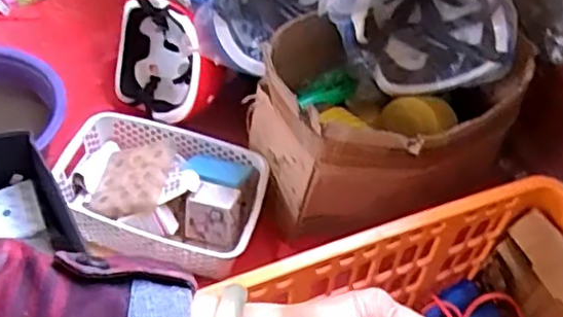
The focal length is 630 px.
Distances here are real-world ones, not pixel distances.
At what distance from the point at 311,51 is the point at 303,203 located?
0.838ft

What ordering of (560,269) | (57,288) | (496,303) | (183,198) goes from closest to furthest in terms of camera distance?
(57,288), (560,269), (496,303), (183,198)

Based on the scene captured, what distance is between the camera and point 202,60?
43.09 inches

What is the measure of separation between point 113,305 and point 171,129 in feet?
2.298

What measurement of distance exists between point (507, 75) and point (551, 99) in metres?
0.077

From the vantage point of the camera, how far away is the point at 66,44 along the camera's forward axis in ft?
4.089

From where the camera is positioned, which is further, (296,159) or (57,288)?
(296,159)

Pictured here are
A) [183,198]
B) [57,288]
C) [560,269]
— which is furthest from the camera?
[183,198]

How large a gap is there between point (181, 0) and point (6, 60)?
1.014 ft

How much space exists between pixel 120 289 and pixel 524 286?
0.605 m

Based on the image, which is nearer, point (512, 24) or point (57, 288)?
point (57, 288)

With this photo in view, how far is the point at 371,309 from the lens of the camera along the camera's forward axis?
0.313 meters

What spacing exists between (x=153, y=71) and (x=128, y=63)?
0.050m

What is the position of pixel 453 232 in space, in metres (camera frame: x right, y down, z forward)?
(0.194, 0.082, 0.711)

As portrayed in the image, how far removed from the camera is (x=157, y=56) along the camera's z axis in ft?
3.664

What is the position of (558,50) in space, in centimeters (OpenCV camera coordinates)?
(38.7, -15.0, 87.6)

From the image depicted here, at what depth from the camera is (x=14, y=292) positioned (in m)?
0.301

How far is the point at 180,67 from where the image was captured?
1.117 metres

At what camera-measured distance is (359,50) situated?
0.886 meters

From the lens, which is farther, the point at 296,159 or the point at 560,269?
the point at 296,159

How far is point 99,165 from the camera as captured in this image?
98.7 centimetres

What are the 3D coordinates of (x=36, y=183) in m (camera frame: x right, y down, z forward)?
(-0.341, 0.035, 0.870)

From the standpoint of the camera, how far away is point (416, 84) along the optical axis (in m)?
0.932
